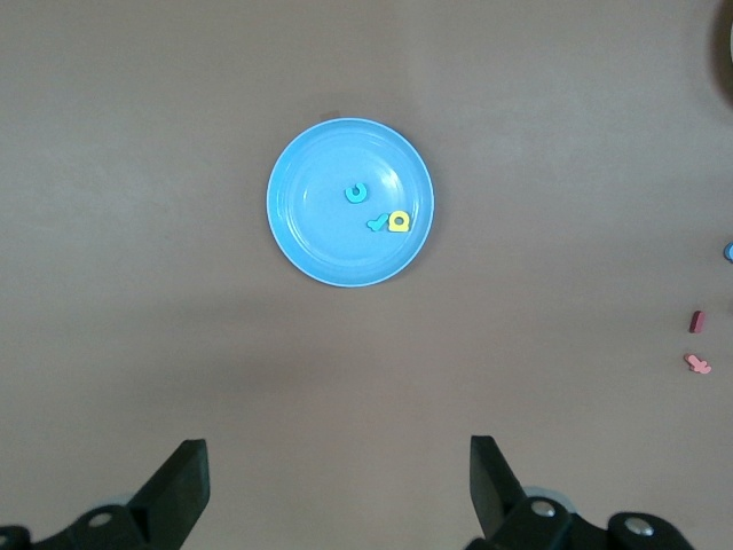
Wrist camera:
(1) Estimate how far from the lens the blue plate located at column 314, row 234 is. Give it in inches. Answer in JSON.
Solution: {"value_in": 21.7}
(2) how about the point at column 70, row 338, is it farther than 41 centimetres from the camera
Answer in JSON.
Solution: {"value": true}
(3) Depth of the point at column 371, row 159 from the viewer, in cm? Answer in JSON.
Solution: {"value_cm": 53.5}
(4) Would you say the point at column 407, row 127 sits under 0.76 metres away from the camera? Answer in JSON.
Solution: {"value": true}
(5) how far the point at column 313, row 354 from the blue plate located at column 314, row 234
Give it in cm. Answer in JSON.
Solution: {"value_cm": 15.7}
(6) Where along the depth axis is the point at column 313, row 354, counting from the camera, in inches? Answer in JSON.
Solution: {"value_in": 22.9}
